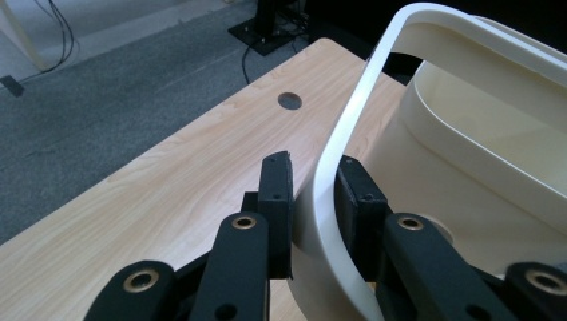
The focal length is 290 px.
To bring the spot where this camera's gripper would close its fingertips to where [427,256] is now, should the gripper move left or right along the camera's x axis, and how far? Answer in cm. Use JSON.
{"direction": "right", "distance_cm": 1.9}

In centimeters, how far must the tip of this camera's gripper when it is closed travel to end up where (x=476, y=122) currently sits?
31.2

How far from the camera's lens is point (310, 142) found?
0.53m

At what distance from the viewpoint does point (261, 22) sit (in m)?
1.67

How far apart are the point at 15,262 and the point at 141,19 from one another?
1.68 meters

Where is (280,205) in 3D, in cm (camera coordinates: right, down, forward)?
(-0.1, 1.2, 7.7)

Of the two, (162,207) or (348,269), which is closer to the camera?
(348,269)

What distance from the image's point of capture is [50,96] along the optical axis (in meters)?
1.26

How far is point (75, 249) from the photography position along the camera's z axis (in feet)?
1.20

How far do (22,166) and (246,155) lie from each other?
107.0 centimetres

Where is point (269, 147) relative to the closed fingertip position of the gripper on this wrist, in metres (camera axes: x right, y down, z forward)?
(-0.033, -0.028, 0.394)

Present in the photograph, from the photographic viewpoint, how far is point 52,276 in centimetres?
34.6

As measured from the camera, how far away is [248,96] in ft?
1.86

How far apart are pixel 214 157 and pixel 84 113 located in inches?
42.67

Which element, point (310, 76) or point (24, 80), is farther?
point (24, 80)

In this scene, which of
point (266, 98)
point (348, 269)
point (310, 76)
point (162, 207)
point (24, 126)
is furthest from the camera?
point (24, 126)

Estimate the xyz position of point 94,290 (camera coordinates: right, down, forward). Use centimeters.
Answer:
(-22.6, 15.8, 34.5)

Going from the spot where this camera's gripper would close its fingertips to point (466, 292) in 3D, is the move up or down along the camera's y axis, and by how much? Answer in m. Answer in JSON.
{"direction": "down", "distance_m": 0.016}

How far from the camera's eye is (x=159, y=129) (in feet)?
4.14

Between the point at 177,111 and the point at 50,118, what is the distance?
0.51 metres

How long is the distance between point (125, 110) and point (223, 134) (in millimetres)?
998

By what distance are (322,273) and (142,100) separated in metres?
1.45

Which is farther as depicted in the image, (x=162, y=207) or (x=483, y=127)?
(x=162, y=207)

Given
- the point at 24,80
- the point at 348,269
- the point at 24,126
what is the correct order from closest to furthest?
the point at 348,269 → the point at 24,126 → the point at 24,80

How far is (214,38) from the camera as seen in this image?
1674 mm

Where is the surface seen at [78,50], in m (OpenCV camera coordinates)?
(-1.023, -0.550, 1.440)

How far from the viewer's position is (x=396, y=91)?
0.66m
